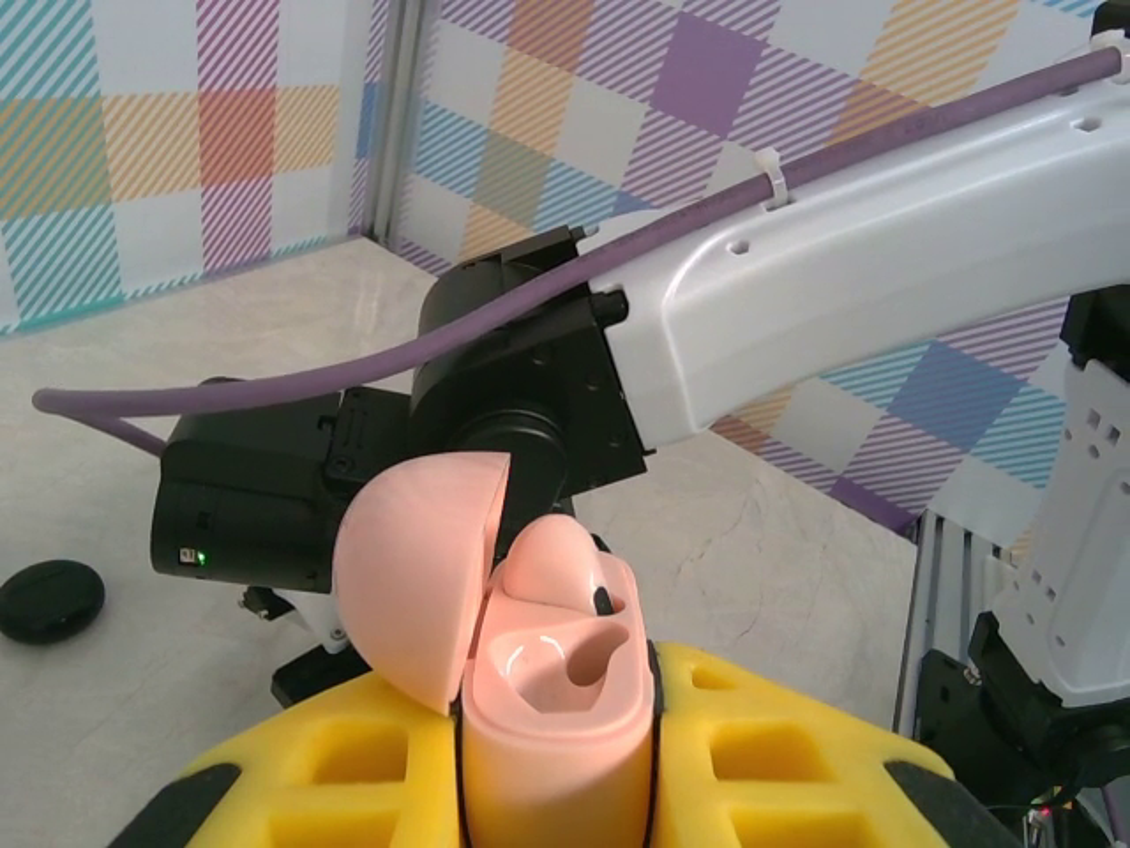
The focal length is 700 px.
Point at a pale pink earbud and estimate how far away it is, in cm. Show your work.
Location: (551, 566)
Edge pixels: (510, 551), (602, 569)
Size in pixels = sqrt((602 - 510)^2 + (569 - 551)^2) = 94 px
True size: about 1.2 cm
Distance from the camera = focal length * true size / size in pixels = 700 * 1.2 / 94 = 8.9 cm
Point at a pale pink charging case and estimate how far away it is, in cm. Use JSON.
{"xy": [555, 679], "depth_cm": 7.6}
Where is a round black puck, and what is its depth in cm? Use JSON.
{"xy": [53, 599], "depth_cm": 36.8}
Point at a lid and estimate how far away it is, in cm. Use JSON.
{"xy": [414, 548], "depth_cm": 7.0}
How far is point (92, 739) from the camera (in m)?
0.338
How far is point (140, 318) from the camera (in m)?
0.605
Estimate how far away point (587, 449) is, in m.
0.205
